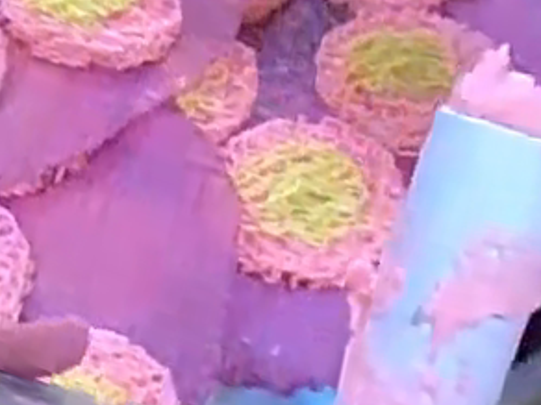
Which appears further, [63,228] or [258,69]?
[258,69]

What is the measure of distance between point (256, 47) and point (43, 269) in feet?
0.497

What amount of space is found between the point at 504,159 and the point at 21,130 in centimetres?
26.8

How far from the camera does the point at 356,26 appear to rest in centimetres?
53.9

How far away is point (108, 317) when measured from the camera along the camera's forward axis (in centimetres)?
42.6

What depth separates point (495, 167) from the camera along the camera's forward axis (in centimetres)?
24.4

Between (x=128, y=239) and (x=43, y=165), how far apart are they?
0.048 meters

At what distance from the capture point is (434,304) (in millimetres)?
248

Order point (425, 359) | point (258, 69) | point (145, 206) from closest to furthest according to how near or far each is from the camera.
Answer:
point (425, 359)
point (145, 206)
point (258, 69)

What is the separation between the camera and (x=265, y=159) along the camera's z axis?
0.483 metres

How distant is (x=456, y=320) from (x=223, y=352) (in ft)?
0.620

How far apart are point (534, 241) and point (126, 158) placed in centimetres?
24.8

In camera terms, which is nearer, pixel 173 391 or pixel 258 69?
pixel 173 391

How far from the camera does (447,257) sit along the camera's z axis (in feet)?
0.811

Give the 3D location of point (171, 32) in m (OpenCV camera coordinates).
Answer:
(-0.043, -0.074, 0.512)

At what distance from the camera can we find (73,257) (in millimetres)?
441

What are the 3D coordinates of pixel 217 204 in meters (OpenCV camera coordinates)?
(-0.020, 0.001, 0.457)

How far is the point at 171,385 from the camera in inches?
16.26

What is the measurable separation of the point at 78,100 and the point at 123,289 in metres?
0.088

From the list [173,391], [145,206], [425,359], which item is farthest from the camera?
[145,206]

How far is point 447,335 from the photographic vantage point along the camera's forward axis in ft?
0.812

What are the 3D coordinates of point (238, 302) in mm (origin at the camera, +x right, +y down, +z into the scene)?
(-12, 36, 437)
